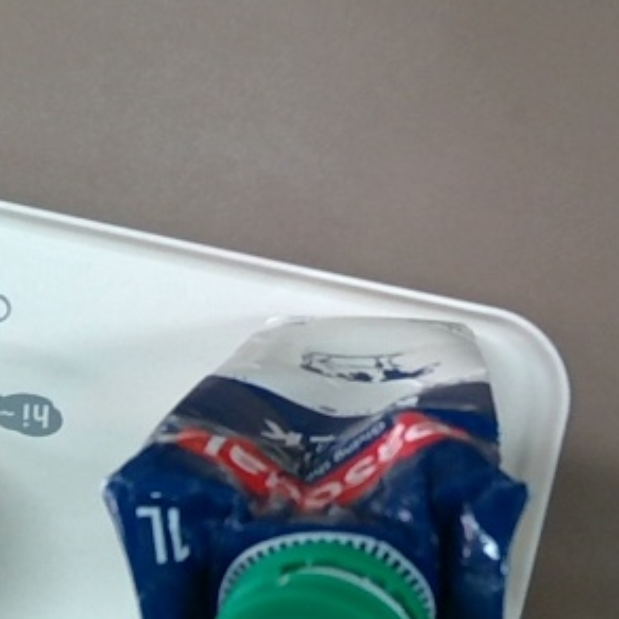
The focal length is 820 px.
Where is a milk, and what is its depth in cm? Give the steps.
Pixel: (316, 511)
Edges: (130, 572), (507, 572)
Apparent size = 507 - 130 = 377 px
Physical size ≈ 4.9 cm
Depth = focal length · physical size / apparent size = 820 · 4.9 / 377 = 10.7 cm
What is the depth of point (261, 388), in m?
0.145
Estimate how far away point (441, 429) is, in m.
0.119
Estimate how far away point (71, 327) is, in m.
0.318
